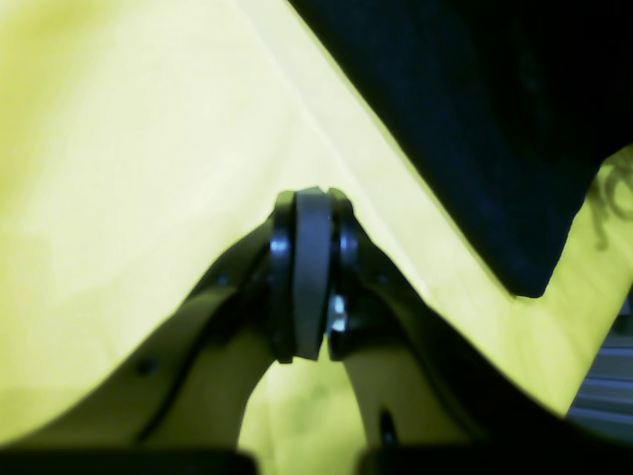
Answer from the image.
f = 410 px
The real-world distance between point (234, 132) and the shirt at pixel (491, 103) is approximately 164 millimeters.
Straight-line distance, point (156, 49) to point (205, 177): 59 millimeters.
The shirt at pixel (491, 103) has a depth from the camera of 250 millimeters.
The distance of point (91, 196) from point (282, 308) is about 94 millimeters.
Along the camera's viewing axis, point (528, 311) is 228 millimeters out.
